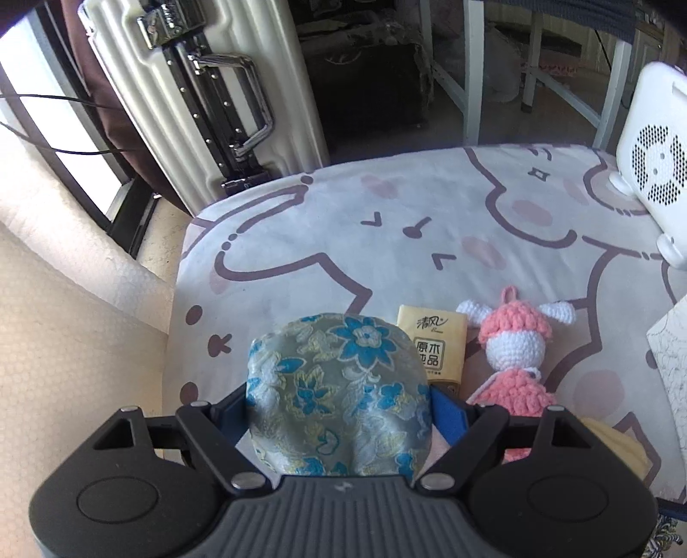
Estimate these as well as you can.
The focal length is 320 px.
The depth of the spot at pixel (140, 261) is 481 mm.
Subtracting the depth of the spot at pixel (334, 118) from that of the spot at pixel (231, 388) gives -391 mm.
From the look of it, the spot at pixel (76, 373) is 205 mm from the camera.
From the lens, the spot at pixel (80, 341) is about 220 mm away.
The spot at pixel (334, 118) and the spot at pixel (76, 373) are 715 mm apart.
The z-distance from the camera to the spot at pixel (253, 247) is 342 mm.
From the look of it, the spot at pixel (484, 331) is 213 mm from the camera.
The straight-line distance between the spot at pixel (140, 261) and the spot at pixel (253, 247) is 293 mm.
